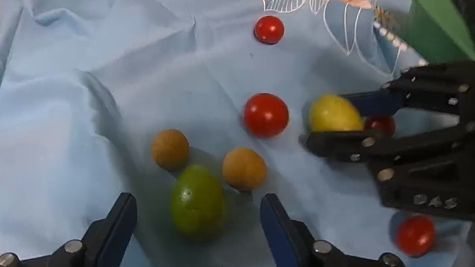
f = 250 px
(1) in this photo, which way does the light blue flowered cloth at x=120, y=37 have to slide to end up at the large tomato at x=265, y=115: right or left?
a: left b: right
Solution: b
(2) Horizontally in the photo, is the path from the green oval fruit at x=198, y=206 to the light blue flowered cloth at x=120, y=37 to the right or to the left?
a: right b: left
Solution: b
(3) Does the green oval fruit at x=198, y=206 span less than 0.014 metres in width?
a: Yes b: No
Solution: b
(4) To get the large tomato at x=265, y=115 onto the green oval fruit at x=198, y=206, is the required image direction down or up?
a: up b: down
Solution: b
(5) Does the light blue flowered cloth at x=120, y=37 need to move down or up in the image so that it reaches the large tomato at x=265, y=115?
a: up b: down
Solution: b
(6) is the light blue flowered cloth at x=120, y=37 farther from the camera than the green oval fruit at x=198, y=206 or closer? select one please
a: farther b: closer
Solution: a
(7) Is the large tomato at x=265, y=115 skinnier than 0.015 metres?
a: No b: Yes
Solution: a
